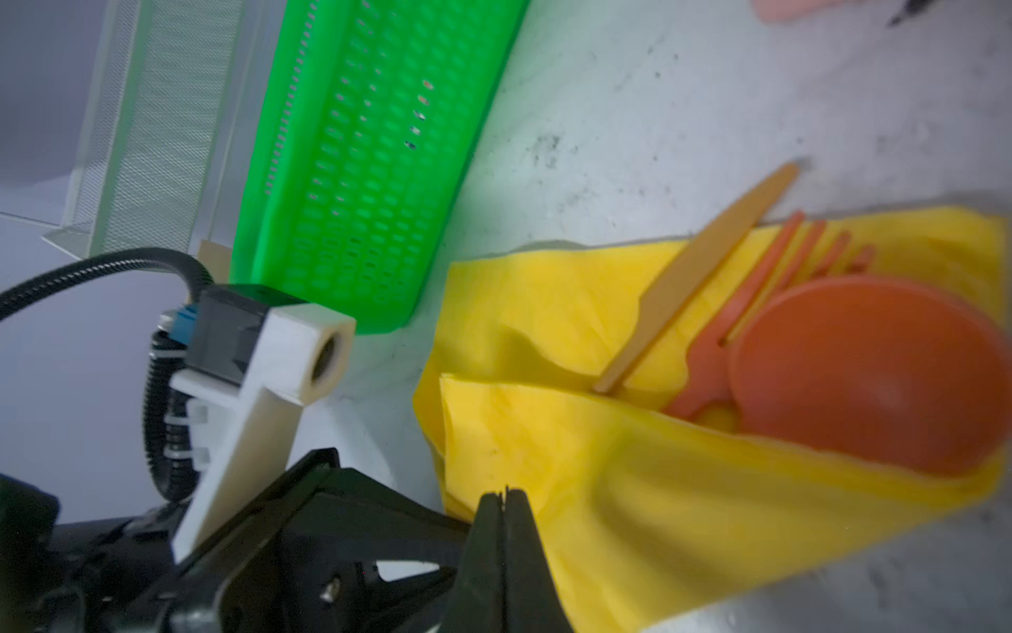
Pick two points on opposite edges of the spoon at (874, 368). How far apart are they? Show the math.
Real size ≈ 3.7 cm
Endpoints: (855, 456), (894, 278)
Size in pixels = √((894 − 855)² + (456 − 278)²) = 182 px
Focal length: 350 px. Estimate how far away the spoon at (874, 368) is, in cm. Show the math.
Distance from the camera = focal length × real size ÷ size in pixels = 350 × 3.7 ÷ 182 = 7.1 cm
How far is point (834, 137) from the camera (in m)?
0.091
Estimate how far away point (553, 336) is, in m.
0.143
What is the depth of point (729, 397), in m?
0.097
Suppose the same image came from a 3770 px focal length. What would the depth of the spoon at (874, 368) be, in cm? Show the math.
Distance from the camera = focal length × real size ÷ size in pixels = 3770 × 3.7 ÷ 182 = 76.6 cm
